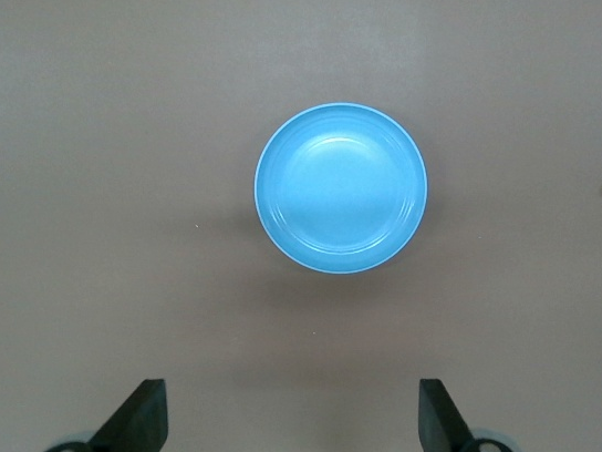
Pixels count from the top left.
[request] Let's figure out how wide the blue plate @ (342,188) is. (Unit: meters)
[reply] About 0.20 meters
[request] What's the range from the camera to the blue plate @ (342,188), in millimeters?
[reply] About 506 millimeters
